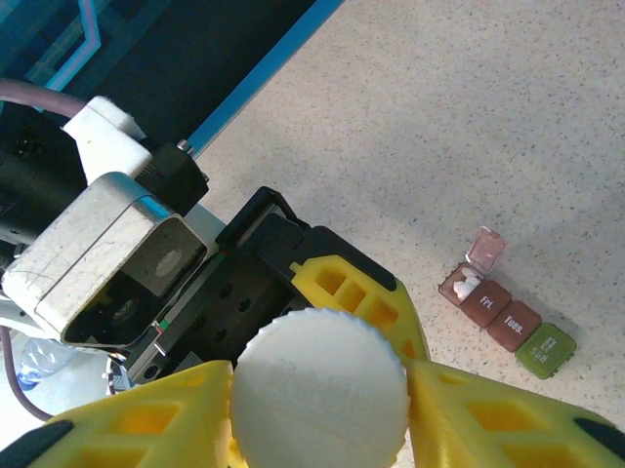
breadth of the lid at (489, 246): 2.4 cm
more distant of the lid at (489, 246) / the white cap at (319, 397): the lid
